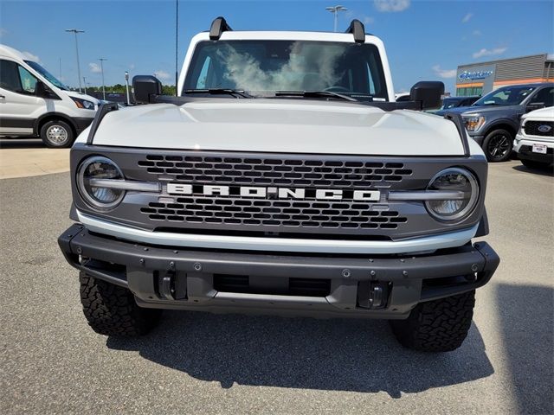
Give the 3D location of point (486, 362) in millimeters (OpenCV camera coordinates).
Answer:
(1256, 933, 2631)

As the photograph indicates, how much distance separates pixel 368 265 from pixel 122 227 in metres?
1.13

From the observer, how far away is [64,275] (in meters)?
3.62

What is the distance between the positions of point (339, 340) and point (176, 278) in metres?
1.31

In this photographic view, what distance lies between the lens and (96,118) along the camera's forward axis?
86.7 inches

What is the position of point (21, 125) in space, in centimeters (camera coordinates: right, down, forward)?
(-616, -197, 1055)

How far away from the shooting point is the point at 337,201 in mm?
1953

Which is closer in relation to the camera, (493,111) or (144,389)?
(144,389)

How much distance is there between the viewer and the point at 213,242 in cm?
197

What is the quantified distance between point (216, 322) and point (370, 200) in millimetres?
1547

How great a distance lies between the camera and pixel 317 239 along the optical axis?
2.01m

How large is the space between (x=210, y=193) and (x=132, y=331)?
1162 millimetres

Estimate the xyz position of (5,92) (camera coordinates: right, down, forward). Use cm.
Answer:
(-639, -270, 1032)

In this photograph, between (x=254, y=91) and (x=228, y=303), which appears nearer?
(x=228, y=303)

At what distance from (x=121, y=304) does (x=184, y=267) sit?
0.77m

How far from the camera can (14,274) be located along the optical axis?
11.8 ft

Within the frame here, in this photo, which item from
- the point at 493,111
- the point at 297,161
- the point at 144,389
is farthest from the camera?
the point at 493,111

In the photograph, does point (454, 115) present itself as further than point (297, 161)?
Yes

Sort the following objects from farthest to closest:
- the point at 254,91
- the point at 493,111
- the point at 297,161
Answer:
1. the point at 493,111
2. the point at 254,91
3. the point at 297,161

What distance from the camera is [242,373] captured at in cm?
246

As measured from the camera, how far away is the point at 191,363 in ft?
8.29

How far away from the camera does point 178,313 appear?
309cm

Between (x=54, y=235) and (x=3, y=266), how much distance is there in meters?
0.89
